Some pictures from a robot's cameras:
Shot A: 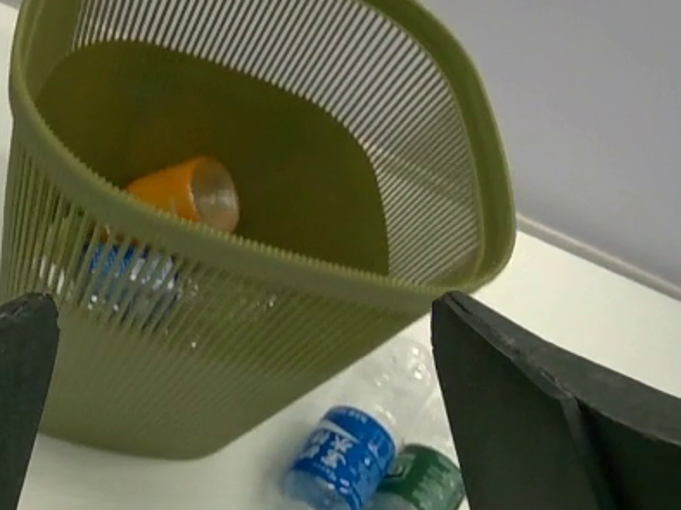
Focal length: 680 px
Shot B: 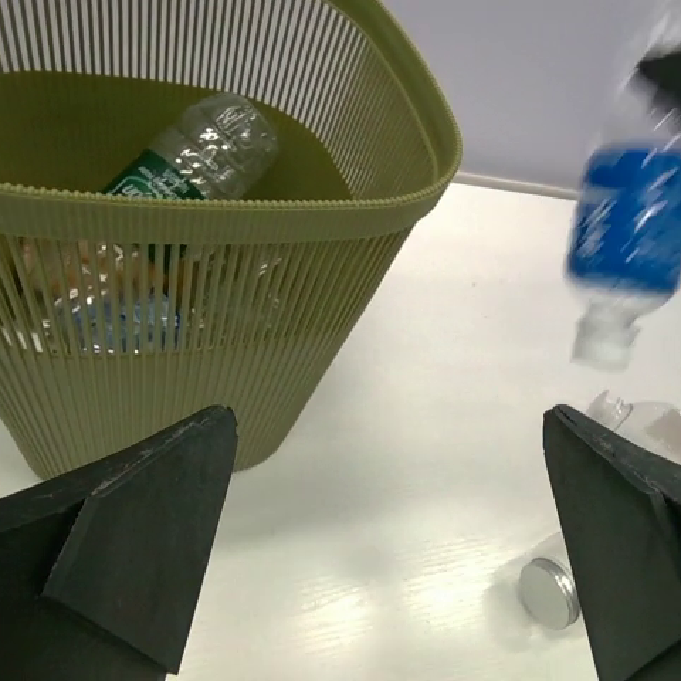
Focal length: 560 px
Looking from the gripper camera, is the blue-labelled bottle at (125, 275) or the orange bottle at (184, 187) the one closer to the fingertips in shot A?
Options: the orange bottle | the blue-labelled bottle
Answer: the blue-labelled bottle
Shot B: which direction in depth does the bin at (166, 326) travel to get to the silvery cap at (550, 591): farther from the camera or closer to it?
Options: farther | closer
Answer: farther
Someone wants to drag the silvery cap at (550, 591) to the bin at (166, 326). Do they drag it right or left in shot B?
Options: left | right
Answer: left
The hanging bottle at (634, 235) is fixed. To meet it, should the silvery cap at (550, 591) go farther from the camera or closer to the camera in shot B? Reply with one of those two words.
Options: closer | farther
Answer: closer
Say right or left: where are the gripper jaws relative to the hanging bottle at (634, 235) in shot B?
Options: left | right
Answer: left
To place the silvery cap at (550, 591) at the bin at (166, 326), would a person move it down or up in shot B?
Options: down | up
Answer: up
